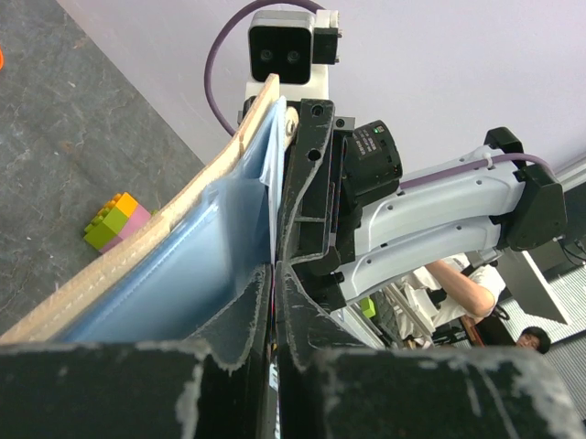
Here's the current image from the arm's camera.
Question: Need depth of the point at (183, 34) from the camera. Reply in plain English.
Answer: Somewhere near 64.3 cm.

Question: For this image, is the point at (26, 160) less than 53 cm away from the camera? Return a boolean.
Answer: true

Question: Which one is deeper in the image, the point at (487, 384) or the point at (173, 132)? Reply in plain English.
Answer: Probably the point at (173, 132).

Question: Estimate how far the point at (380, 219) lies from the point at (26, 160) in the physical scene. Reply in plain English.
Answer: 35.1 cm

Question: Could you estimate how far the point at (235, 112) is from the camera? Reply in plain English.
Answer: Its depth is about 69.9 cm.

Question: depth of the point at (380, 219)
Reply in plain English.
Answer: Roughly 39.8 cm.

Question: depth from camera for the point at (287, 322)
Reply in plain English.
Answer: 8.8 cm, roughly.

